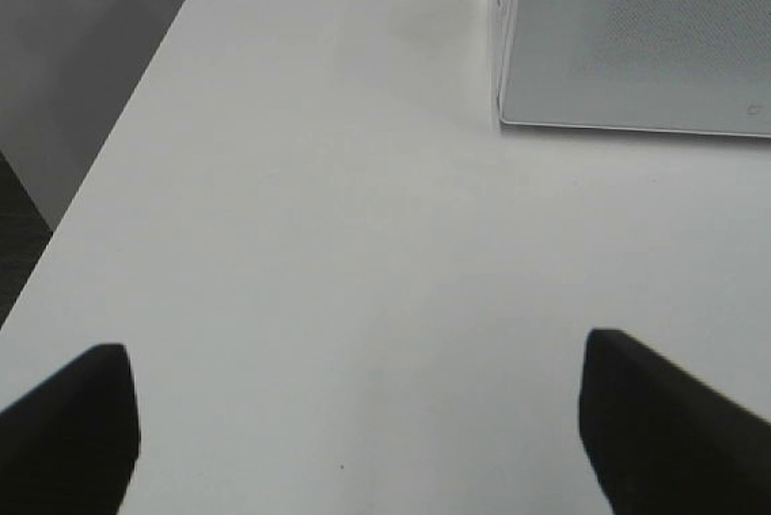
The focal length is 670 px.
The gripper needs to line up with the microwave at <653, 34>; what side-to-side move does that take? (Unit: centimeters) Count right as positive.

18.8

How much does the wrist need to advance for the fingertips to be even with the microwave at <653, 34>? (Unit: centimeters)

33.7

